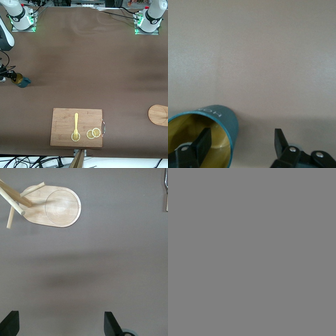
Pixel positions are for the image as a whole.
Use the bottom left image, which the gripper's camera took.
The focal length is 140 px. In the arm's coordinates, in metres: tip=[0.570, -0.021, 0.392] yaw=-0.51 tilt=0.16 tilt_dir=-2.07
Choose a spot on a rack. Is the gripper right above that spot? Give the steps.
Rack: at (57, 207)
Spot straight below the gripper: (68, 250)
Offset right in the image: about -0.035 m
Offset up in the image: about 0.153 m
Image right, in the arm's axes = (cos(yaw), sin(yaw)) = (cos(-0.51), sin(-0.51)) = (0.873, -0.488)
Image up, in the arm's axes = (-sin(yaw), cos(yaw)) = (0.488, 0.873)
Move = offset right * image right + offset up * image up = -0.035 * (0.873, -0.488) + 0.153 * (0.488, 0.873) = (0.044, 0.151) m
New position = tip + move = (0.570, -0.021) + (0.044, 0.151) = (0.614, 0.130) m
Length of the move = sqrt(0.044^2 + 0.151^2) = 0.157 m
Lined up (within 0.02 m)? 0.157 >= 0.02, so no
